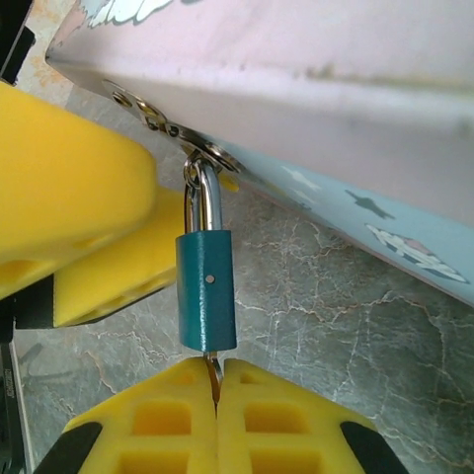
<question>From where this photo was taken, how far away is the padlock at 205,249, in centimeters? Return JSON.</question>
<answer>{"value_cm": 8.1}</answer>
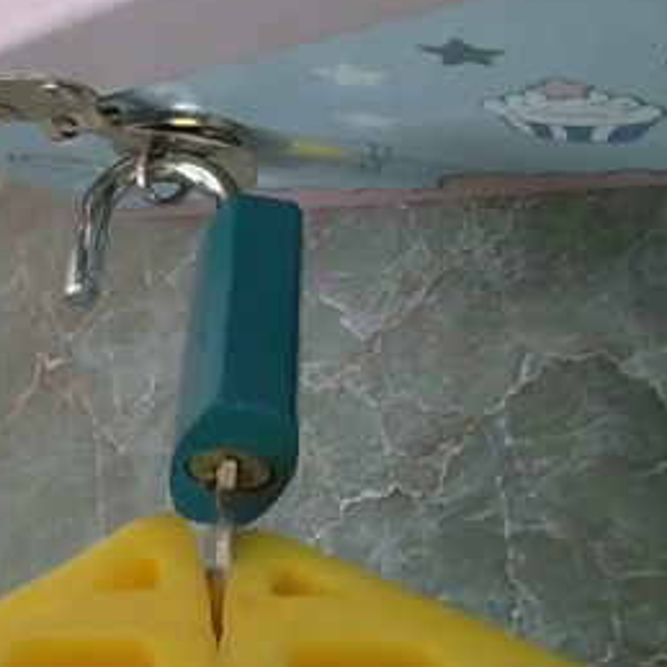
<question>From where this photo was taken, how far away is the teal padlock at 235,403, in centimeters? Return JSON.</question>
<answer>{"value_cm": 8.5}</answer>
